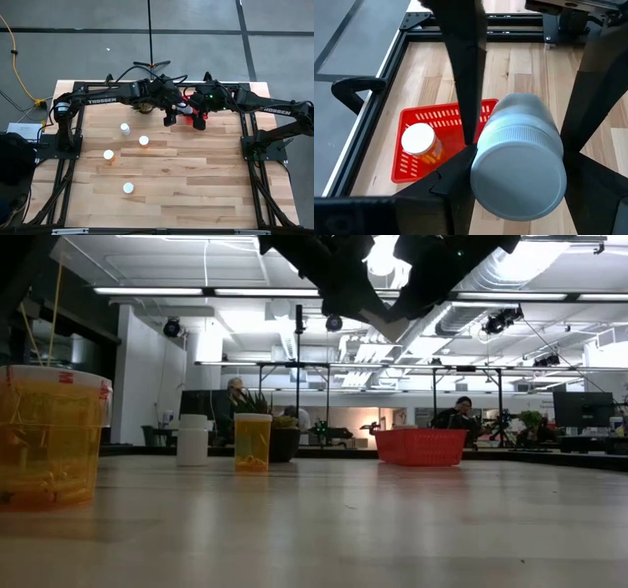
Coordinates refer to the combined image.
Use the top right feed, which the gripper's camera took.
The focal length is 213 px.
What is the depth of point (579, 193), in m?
0.09
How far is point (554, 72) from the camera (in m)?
0.42
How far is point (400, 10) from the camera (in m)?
1.99
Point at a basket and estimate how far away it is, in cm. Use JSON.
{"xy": [450, 133], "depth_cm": 36.0}
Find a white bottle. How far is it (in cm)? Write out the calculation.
Pixel: (519, 160)
Edge pixels: (475, 157), (562, 157)
Size in the image = 562 - 475 = 87 px
True size ≈ 3.1 cm
Distance from the camera = focal length · true size / size in the image = 213 · 3.1 / 87 = 7.6 cm
